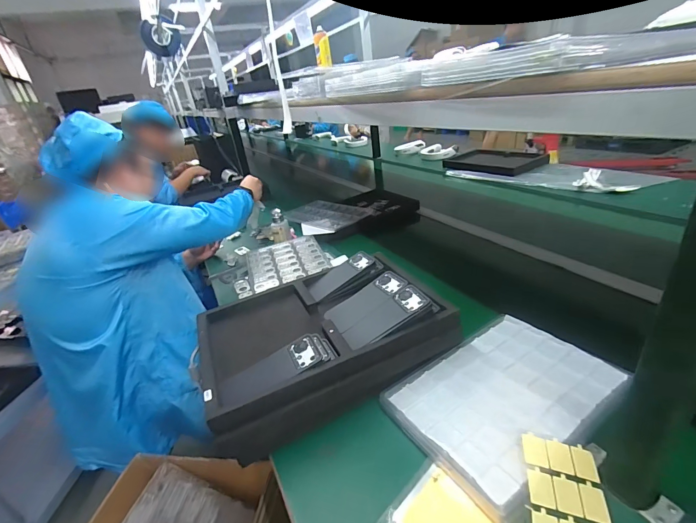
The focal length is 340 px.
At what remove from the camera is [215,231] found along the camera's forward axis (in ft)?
3.19

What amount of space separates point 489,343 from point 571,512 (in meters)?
0.28

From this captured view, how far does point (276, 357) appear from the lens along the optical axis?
55.7 centimetres

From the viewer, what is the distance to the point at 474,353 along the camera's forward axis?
0.61 meters

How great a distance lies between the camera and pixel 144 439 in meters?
0.94

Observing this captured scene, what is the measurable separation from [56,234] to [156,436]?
0.63 m

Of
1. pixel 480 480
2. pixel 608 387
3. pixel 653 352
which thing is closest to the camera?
pixel 653 352

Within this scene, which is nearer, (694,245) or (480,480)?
(694,245)

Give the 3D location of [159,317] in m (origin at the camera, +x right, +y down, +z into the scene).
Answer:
(-0.525, 0.155, 0.948)

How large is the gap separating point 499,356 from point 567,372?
0.10m

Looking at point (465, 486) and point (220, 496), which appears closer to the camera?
point (465, 486)

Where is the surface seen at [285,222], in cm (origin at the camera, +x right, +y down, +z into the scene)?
(-22.0, -13.7, 120.3)

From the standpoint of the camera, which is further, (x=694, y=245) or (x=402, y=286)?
(x=402, y=286)

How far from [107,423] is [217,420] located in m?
0.66

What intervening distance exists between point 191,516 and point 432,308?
29.93 inches

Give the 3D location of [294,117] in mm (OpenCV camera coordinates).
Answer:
(-145, -390, 925)

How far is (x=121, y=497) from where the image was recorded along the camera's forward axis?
31.39 inches

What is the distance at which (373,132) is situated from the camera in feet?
7.51

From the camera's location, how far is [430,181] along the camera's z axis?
75.49 inches

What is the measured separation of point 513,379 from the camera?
54.2cm

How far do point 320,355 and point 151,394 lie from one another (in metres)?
0.68

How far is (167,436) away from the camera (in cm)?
100.2

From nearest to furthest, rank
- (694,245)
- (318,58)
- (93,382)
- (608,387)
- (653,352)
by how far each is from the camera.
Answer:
(694,245) → (653,352) → (608,387) → (93,382) → (318,58)
